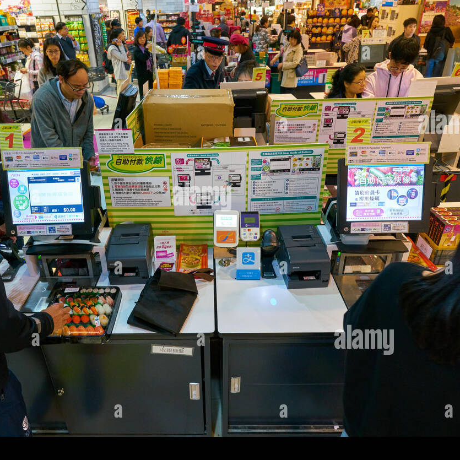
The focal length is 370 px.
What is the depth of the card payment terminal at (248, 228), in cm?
218.9
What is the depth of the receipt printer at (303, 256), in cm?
201.6
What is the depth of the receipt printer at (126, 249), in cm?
208.6
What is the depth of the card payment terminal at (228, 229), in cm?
218.0
